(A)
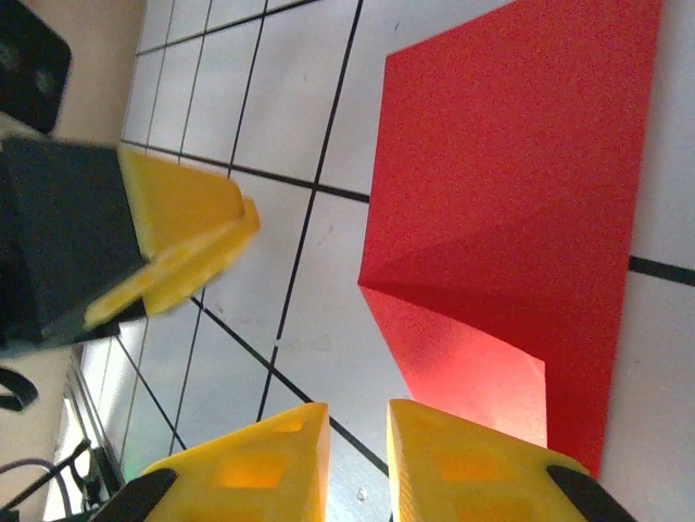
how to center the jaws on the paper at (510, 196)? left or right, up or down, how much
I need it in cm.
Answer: 5.1 cm to the right and 3.0 cm up in the gripper frame.
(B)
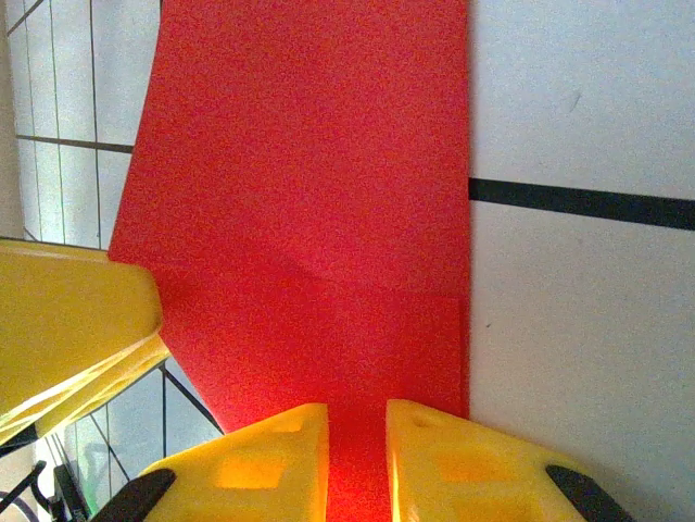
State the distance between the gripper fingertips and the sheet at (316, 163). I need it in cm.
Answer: 6.1 cm, roughly.
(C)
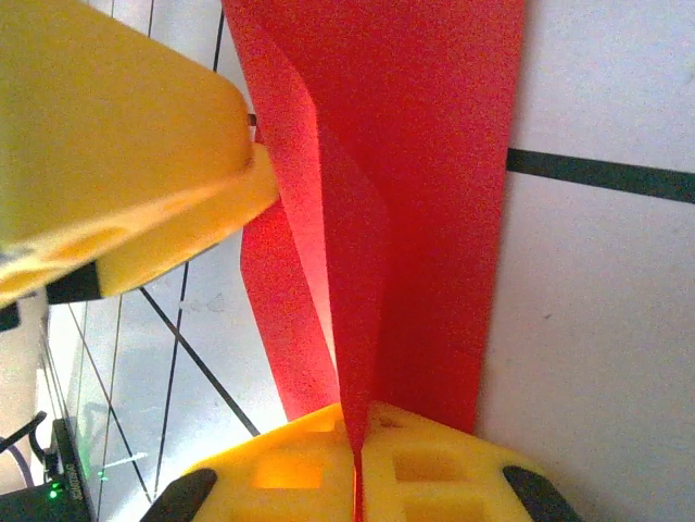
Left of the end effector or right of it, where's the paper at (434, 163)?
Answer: From what I can see, right.
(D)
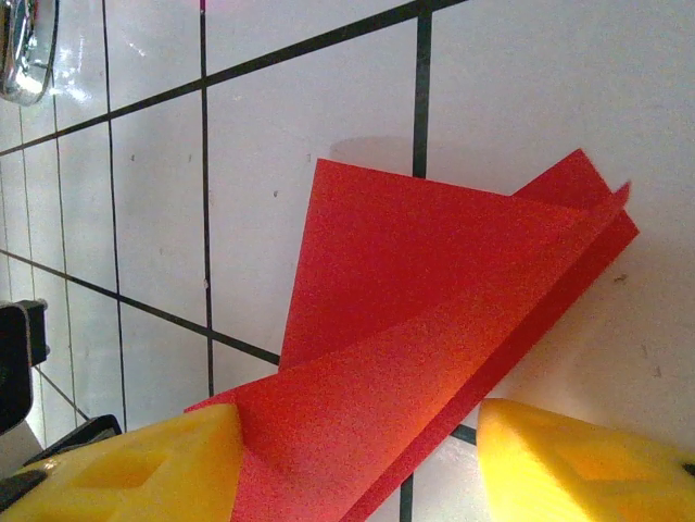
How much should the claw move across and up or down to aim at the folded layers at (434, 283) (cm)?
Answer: 1.8 cm to the right and 2.6 cm up.
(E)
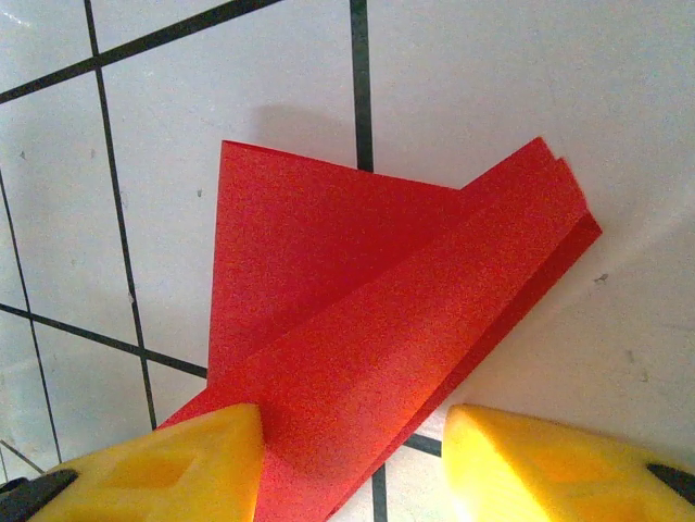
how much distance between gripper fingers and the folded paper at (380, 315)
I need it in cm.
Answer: Looks like 2.8 cm.
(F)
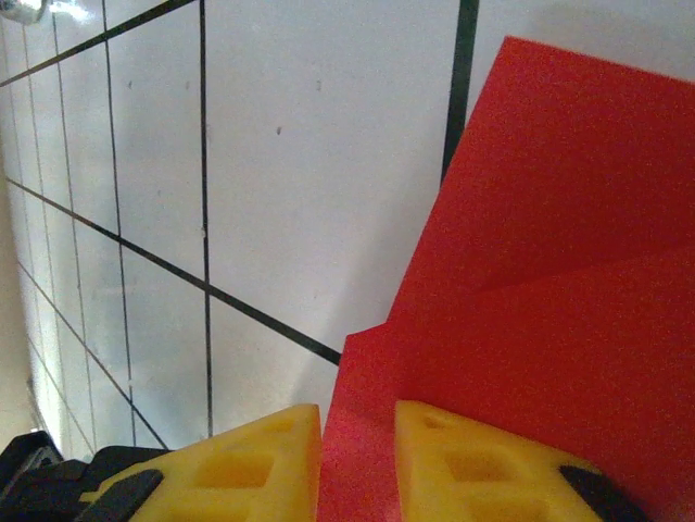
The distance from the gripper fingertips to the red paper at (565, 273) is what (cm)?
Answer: The gap is 5.4 cm.
